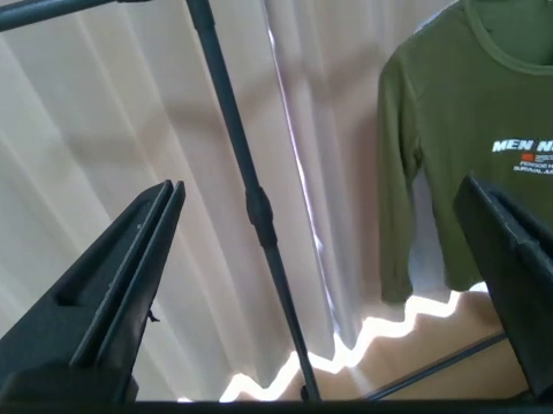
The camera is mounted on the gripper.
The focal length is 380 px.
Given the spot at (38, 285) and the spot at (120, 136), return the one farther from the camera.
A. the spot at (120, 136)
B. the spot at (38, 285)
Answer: B.
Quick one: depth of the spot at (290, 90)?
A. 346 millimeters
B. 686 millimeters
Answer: B.
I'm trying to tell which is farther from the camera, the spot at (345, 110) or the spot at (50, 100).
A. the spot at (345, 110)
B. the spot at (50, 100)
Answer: A.
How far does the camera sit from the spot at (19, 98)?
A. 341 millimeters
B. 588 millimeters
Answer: B.
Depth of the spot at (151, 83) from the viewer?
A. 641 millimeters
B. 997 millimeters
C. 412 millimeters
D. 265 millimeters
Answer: A.
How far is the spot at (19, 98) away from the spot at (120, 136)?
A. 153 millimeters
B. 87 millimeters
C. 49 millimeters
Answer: A.
